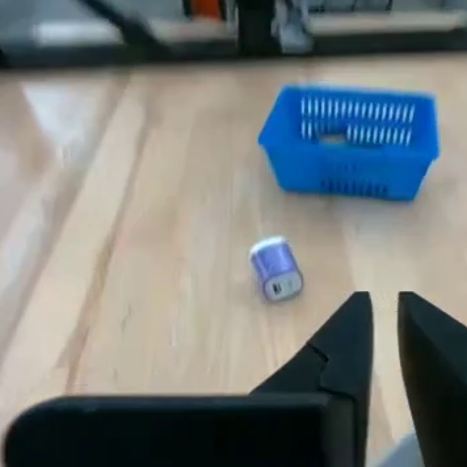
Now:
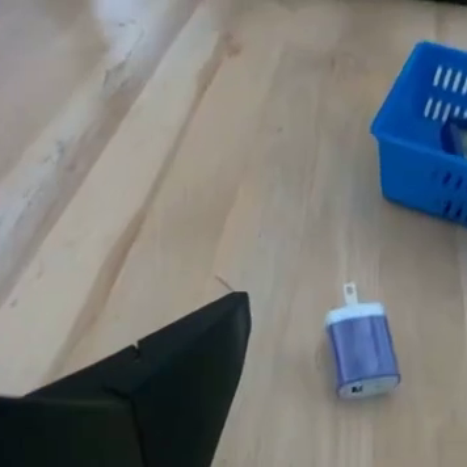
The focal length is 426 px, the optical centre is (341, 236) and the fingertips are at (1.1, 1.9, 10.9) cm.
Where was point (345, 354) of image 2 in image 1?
[264, 265]
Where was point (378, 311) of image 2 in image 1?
[281, 240]
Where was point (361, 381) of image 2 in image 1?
[276, 277]
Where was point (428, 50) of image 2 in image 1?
[290, 90]
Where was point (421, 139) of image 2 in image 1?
[295, 142]
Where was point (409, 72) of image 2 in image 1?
[281, 106]
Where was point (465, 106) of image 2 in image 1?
[326, 122]
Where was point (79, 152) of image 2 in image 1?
[57, 204]
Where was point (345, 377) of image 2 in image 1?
[266, 277]
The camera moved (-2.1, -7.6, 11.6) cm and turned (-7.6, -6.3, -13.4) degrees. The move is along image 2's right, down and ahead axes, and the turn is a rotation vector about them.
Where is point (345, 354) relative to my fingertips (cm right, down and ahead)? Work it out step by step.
Same point in image 1: (264, 265)
Lens distortion: small
Without the rotation = (264, 265) rotated by (7.6, 6.3, 13.4) degrees = (313, 196)
Parallax in y = 196 - 354 = -158 px
Pixels from centre = 196 - 236 = -40 px
Depth = (focal length × move down - pixels from centre × move ahead) / parallax = (426 × (-7.6) - (-40) × 11.6) / (-158) = (-3237.6 - (-464)) / (-158) = -2773.6 / (-158) = 17.6 cm
Right of the camera = (x - centre x) × depth / focal length = (345 - 341) × 17.6 / 426 = 0.2 cm
Down from the camera = (y - centre y) × depth / focal length = (354 - 236) × 17.6 / 426 = 4.9 cm
Offset = (right, down, depth) - fingertips = (0.2, 4.9, 17.6) - (1.1, 1.9, 10.9) = (-0.9, 3.0, 6.7) cm
Is that point where the fingertips would close? no
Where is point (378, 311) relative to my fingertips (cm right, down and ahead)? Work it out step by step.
Same point in image 1: (281, 240)
Lens distortion: small
Without the rotation = (281, 240) rotated by (7.6, 6.3, 13.4) degrees = (335, 175)
Parallax in y = 175 - 311 = -136 px
Pixels from centre = 175 - 236 = -61 px
Depth = (focal length × move down - pixels from centre × move ahead) / parallax = (426 × (-7.6) - (-61) × 11.6) / (-136) = (-3237.6 - (-707.6)) / (-136) = -2530 / (-136) = 18.6 cm
Right of the camera = (x - centre x) × depth / focal length = (378 - 341) × 18.6 / 426 = 1.6 cm
Down from the camera = (y - centre y) × depth / focal length = (311 - 236) × 18.6 / 426 = 3.3 cm
Offset = (right, down, depth) - fingertips = (1.6, 3.3, 18.6) - (1.1, 1.9, 10.9) = (0.5, 1.4, 7.7) cm
Is that point where the fingertips would close? no
